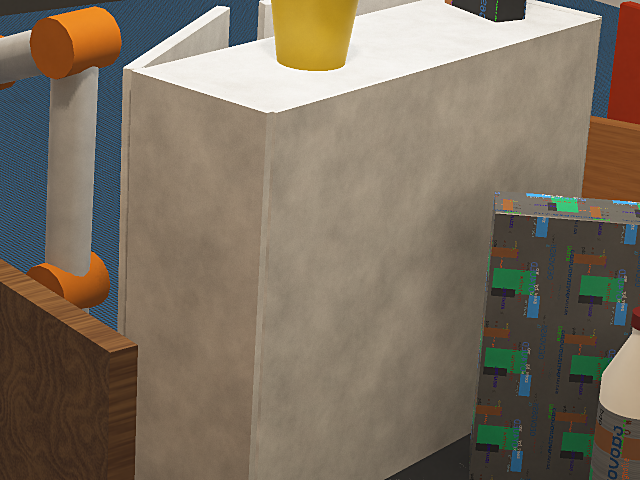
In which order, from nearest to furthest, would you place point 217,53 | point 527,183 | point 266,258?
1. point 266,258
2. point 217,53
3. point 527,183

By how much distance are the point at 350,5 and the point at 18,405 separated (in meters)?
0.58

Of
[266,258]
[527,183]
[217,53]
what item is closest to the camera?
[266,258]

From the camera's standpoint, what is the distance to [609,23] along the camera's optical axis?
717.3cm

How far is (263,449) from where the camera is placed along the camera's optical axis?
1.65 meters

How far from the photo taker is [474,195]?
5.918 feet

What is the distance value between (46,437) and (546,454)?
742 mm

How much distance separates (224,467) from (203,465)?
2.7 cm

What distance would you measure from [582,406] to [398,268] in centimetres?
23.0

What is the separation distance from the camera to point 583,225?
1727 mm

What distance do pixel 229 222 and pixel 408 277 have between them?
0.24 m

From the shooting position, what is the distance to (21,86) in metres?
5.95

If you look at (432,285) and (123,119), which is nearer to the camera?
(123,119)

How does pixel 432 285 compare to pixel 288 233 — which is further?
pixel 432 285

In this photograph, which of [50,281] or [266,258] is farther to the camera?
[50,281]

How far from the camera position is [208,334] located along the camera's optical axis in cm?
163.9

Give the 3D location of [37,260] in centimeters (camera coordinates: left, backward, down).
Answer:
(69.6, -459.7, 5.1)

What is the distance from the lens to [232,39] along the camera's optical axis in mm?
6633

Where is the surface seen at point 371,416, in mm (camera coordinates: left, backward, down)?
(-49, -1771, 168)

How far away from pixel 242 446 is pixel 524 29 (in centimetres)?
51.1

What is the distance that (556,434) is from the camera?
71.06 inches

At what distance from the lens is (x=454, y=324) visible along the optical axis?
6.041 ft

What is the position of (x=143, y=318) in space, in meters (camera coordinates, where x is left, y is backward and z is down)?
(0.160, -1.690, 0.071)
